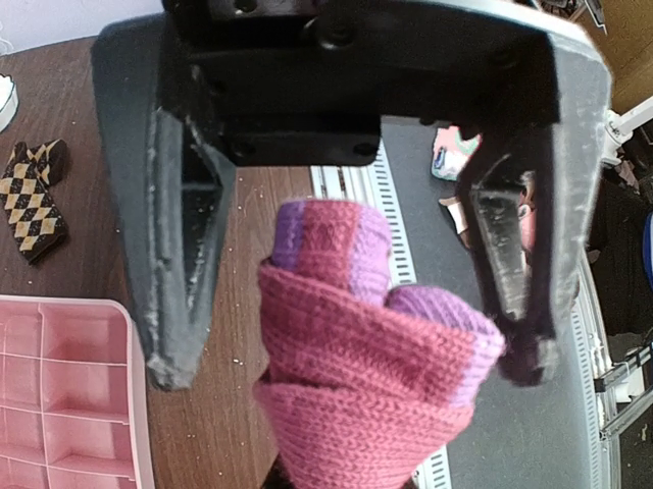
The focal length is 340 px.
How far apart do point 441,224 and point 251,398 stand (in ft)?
1.231

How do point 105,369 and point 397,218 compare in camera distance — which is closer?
point 105,369

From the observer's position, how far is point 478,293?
502 millimetres

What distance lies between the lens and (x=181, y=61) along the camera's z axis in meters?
0.062

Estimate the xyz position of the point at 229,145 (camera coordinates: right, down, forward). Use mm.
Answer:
(-34, -35, 101)

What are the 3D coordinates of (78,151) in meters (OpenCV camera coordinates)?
(-0.395, -0.160, 0.410)

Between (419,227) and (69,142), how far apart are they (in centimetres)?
57.2

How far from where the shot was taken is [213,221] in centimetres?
9.2

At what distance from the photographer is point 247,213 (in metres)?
0.452

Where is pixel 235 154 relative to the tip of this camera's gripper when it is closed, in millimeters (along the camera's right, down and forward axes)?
(-34, -86, 13)

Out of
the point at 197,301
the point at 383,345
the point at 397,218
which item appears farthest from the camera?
the point at 397,218

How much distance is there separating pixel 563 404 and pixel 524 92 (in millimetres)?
629

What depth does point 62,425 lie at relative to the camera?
28.1 centimetres

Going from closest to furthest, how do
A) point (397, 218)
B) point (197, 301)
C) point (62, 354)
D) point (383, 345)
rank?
1. point (383, 345)
2. point (197, 301)
3. point (62, 354)
4. point (397, 218)

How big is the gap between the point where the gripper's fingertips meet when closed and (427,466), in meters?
0.403

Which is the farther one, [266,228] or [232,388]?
[266,228]

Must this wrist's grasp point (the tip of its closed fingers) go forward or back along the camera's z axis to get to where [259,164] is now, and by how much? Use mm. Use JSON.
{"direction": "forward", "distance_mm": 21}

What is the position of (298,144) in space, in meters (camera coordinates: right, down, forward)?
(-0.012, -0.035, 0.104)

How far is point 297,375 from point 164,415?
37.9 centimetres

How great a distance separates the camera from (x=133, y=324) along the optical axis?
304 mm

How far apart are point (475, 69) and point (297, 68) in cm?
4.4

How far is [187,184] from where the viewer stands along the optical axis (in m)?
0.090

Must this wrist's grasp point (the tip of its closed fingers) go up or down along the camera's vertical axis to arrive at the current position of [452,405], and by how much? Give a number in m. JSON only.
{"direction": "up", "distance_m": 0.025}

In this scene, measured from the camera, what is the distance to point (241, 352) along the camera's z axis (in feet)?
1.288

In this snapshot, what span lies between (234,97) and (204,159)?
0.068ft

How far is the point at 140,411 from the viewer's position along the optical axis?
299 millimetres
